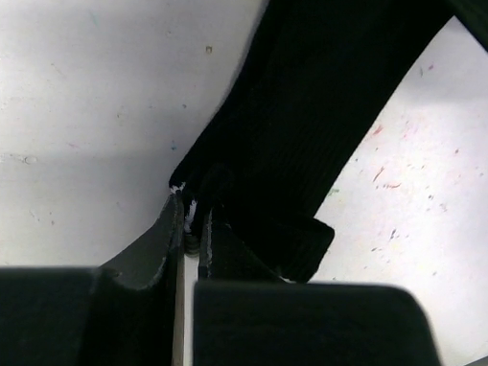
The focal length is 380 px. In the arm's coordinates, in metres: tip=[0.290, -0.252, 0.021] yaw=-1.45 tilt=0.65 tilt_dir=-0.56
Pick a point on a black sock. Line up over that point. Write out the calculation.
Black sock: pixel (321, 91)
Where the gripper would land: (187, 191)
Offset right in the image ~ 0.062 m
Offset up in the image ~ 0.039 m
Image right, in the arm's axes = (cos(yaw), sin(yaw)) = (cos(-1.45), sin(-1.45)) = (0.121, -0.993)
Image up, in the arm's axes = (-sin(yaw), cos(yaw)) = (0.993, 0.121)
Move = offset right * image right + offset up * image up = 0.062 * (0.121, -0.993) + 0.039 * (0.993, 0.121) = (0.046, -0.057) m
Goal = tip + move = (0.290, -0.252) + (0.046, -0.057) = (0.336, -0.309) m
Distance to move = sqrt(0.046**2 + (-0.057)**2) = 0.073 m
Lined up to begin with (within 0.02 m)? 0.073 >= 0.02, so no
